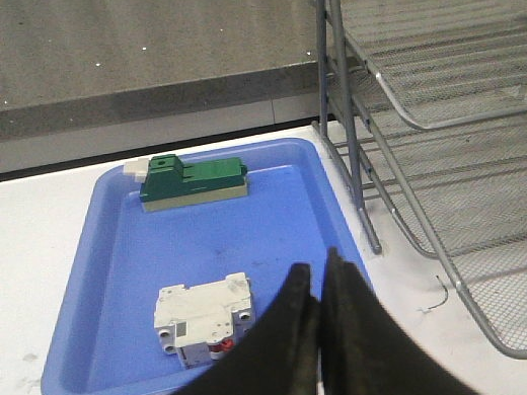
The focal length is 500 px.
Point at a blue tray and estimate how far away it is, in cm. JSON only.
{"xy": [106, 360], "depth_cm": 41.0}
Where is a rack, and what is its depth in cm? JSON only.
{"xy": [478, 75], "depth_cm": 44.8}
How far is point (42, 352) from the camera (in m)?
0.423
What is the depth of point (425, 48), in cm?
51.2
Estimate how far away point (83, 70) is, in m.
0.698
